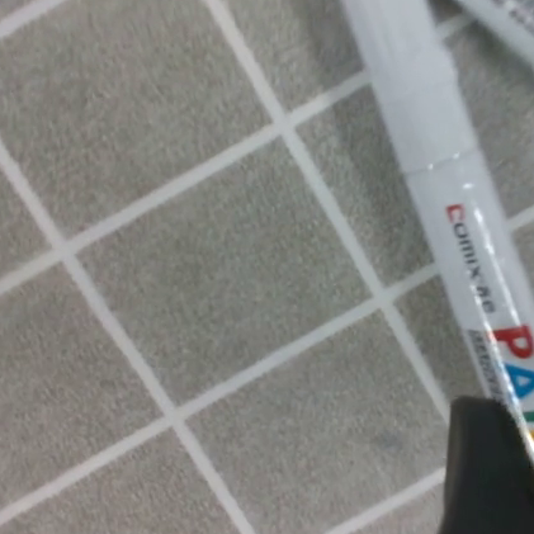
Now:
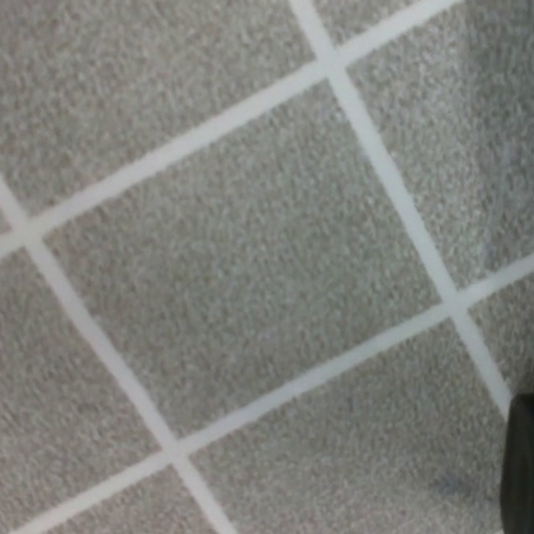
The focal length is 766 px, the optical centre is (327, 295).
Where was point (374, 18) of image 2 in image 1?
[313, 94]
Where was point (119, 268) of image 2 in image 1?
[131, 276]
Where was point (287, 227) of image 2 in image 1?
[255, 243]
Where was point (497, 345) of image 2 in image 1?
[416, 329]
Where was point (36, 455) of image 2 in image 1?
[67, 422]
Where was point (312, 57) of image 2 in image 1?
[270, 121]
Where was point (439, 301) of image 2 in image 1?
[371, 296]
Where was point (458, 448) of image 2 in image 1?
[390, 410]
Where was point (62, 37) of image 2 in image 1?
[90, 110]
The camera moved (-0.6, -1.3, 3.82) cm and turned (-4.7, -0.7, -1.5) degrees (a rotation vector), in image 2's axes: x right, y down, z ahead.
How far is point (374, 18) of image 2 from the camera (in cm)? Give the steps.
Match in image 1: (313, 94)
Lens distortion: small
Without the rotation = (313, 94) rotated by (4.7, 0.7, 1.5) degrees = (328, 25)
Disparity in x = 328 - 374 = -46 px
Pixels from centre = 328 - 327 = 1 px
Depth = (focal length * move right - pixels from centre * move ahead) / disparity = (766 * (-0.6) - 1 * 3.82) / (-46) = (-459.6 - 3.82) / (-46) = -463.42 / (-46) = 10.1 cm
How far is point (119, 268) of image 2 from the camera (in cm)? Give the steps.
Match in image 1: (131, 276)
Lens distortion: small
Without the rotation = (131, 276) rotated by (4.7, 0.7, 1.5) degrees = (141, 208)
Disparity in y = 208 - 268 = -60 px
Pixels from centre = 208 - 295 = -87 px
Depth = (focal length * move down - pixels from centre * move ahead) / disparity = (766 * (-1.3) - (-87) * 3.82) / (-60) = (-995.8 - (-332.34)) / (-60) = -663.46 / (-60) = 11.1 cm
